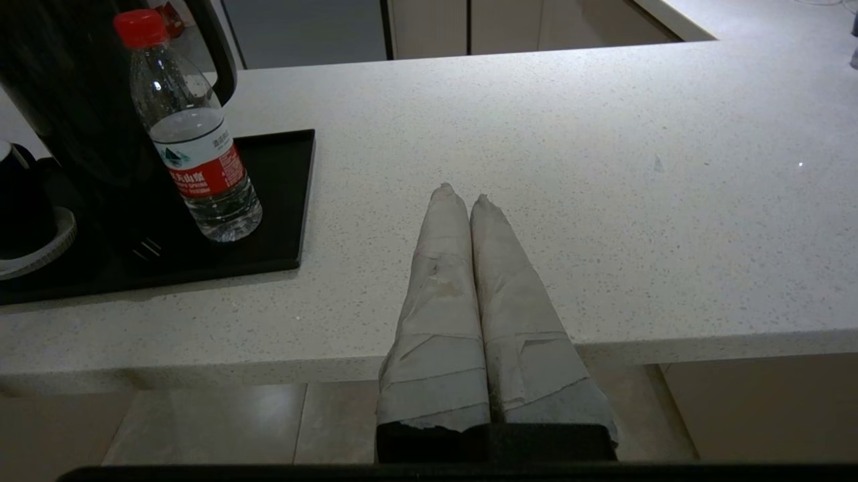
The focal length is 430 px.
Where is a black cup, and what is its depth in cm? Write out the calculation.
Position in the image: (28, 223)
Edges: (28, 151), (28, 254)
Span in the image = 254 - 151 = 103 px
Real span ≈ 11.0 cm
Distance from the camera = focal length × real span / span in the image = 430 × 11.0 / 103 = 45.9 cm
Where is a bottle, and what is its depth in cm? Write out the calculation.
Position in the image: (177, 104)
Edges: (152, 141), (220, 105)
Span in the image = √((220 - 152)² + (141 - 105)²) = 77 px
Real span ≈ 6.4 cm
Distance from the camera = focal length × real span / span in the image = 430 × 6.4 / 77 = 35.7 cm
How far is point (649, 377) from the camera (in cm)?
115.4
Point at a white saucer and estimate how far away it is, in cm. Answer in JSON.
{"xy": [55, 246], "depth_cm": 43.3}
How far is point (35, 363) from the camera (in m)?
0.355
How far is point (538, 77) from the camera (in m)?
0.695
